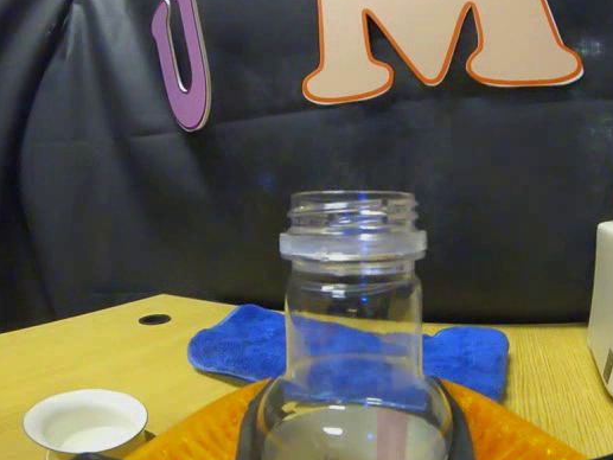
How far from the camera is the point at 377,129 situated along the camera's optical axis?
1.474 ft

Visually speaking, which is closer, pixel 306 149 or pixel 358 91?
pixel 358 91

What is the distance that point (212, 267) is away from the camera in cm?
65.7

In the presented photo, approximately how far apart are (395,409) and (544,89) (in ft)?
1.43

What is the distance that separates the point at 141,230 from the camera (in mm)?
666

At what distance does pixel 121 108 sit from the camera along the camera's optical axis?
0.65 metres

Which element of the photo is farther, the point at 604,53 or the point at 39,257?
the point at 39,257

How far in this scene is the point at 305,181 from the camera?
514 mm

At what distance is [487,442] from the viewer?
8.5cm

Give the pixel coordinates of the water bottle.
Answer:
[355,403]

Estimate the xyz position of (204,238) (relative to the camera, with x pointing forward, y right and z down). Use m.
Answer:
(0.650, -0.182, 0.018)

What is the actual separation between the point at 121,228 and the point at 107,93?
1.065 feet

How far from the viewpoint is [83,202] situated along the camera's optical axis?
0.65m

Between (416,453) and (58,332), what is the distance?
630mm

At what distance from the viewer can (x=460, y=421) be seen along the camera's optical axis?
0.324 ft

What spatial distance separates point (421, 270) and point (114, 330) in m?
0.48

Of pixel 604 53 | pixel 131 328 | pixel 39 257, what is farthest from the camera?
pixel 39 257

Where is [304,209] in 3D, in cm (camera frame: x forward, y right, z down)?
(9.6, -0.1, -0.6)
